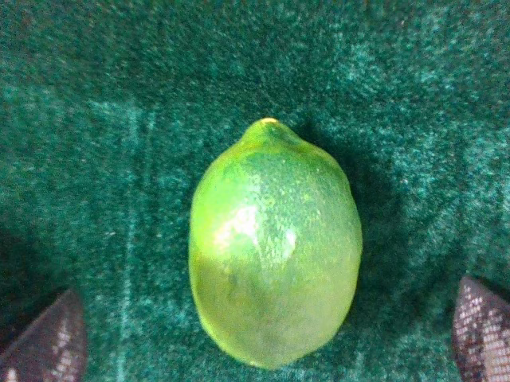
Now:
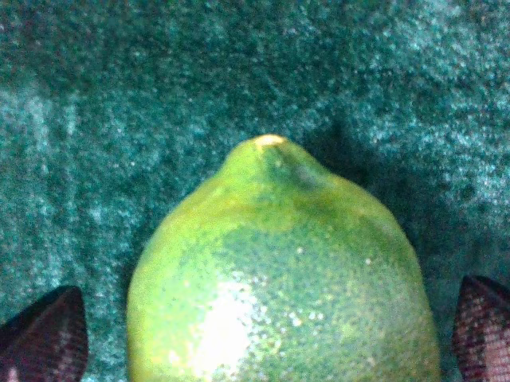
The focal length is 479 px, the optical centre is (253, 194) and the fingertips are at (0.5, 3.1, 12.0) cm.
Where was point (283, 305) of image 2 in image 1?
[276, 185]
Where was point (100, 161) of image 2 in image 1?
[166, 146]
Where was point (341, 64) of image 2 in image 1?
[309, 88]
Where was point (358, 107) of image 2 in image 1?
[320, 112]
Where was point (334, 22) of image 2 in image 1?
[304, 64]
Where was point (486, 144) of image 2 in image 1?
[397, 134]
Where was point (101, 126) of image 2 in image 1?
[169, 124]
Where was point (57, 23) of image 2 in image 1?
[149, 65]
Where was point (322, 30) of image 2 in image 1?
[298, 69]
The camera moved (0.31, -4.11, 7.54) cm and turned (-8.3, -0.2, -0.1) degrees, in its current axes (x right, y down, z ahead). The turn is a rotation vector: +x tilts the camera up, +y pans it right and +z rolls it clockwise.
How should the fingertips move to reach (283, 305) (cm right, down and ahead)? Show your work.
Same point in image 1: (276, 185)
Lens distortion: small
With the camera's turn undone = (276, 185) rotated by (8.3, 0.2, 0.1) degrees = (278, 115)
Shift in y = 115 - 305 = -190 px
Pixels from centre = 115 - 194 = -79 px
Depth = (focal length * move down - pixels from centre * move ahead) / shift = (479 * (-4.11) - (-79) * 7.54) / (-190) = (-1968.69 - (-595.66)) / (-190) = -1373.03 / (-190) = 7.2 cm
Right of the camera = (x - centre x) * depth / focal length = (283 - 253) * 7.2 / 479 = 0.5 cm
Down from the camera = (y - centre y) * depth / focal length = (305 - 194) * 7.2 / 479 = 1.7 cm
From the fingertips = (right, down, depth) - fingertips = (0.5, 1.7, 7.2) - (0.5, 3.1, 12.0) = (0.0, -1.4, -4.8) cm
Between the fingers? no
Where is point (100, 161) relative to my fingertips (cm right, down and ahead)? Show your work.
Same point in image 1: (166, 146)
Lens distortion: small
With the camera's turn undone = (166, 146) rotated by (8.3, 0.2, 0.1) degrees = (166, 74)
Shift in y = 74 - 161 = -87 px
Pixels from centre = 74 - 194 = -120 px
Depth = (focal length * move down - pixels from centre * move ahead) / shift = (479 * (-4.11) - (-120) * 7.54) / (-87) = (-1968.69 - (-904.8)) / (-87) = -1063.89 / (-87) = 12.2 cm
Right of the camera = (x - centre x) * depth / focal length = (100 - 253) * 12.2 / 479 = -3.9 cm
Down from the camera = (y - centre y) * depth / focal length = (161 - 194) * 12.2 / 479 = -0.8 cm
From the fingertips = (right, down, depth) - fingertips = (-3.9, -0.8, 12.2) - (0.5, 3.1, 12.0) = (-4.4, -3.9, 0.2) cm
Between the fingers? no
